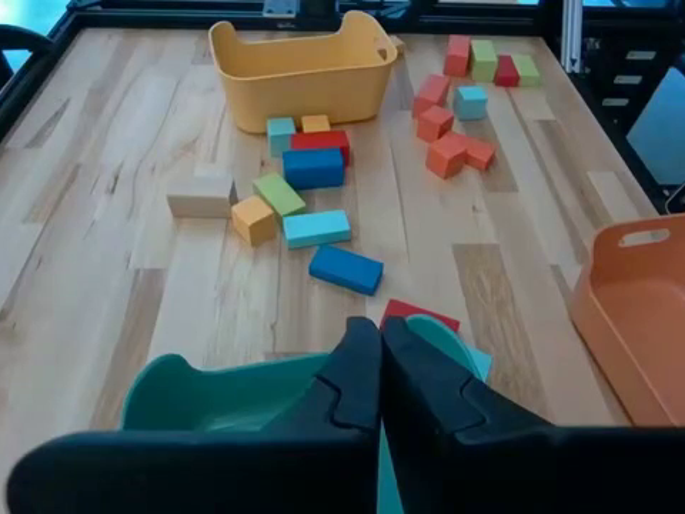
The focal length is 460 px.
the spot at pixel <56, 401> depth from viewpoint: 33.1 centimetres
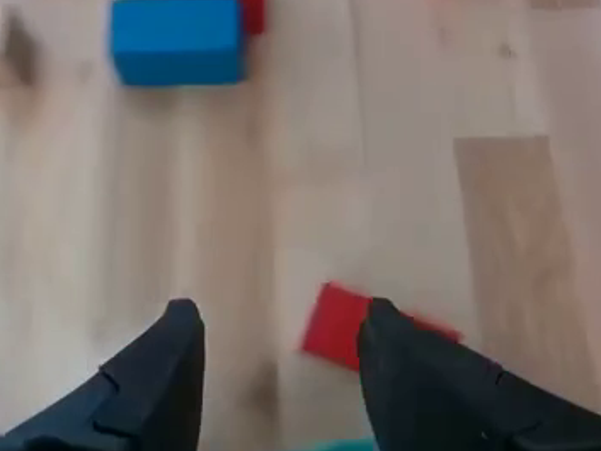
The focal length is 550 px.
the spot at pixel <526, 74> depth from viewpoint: 29.3 centimetres
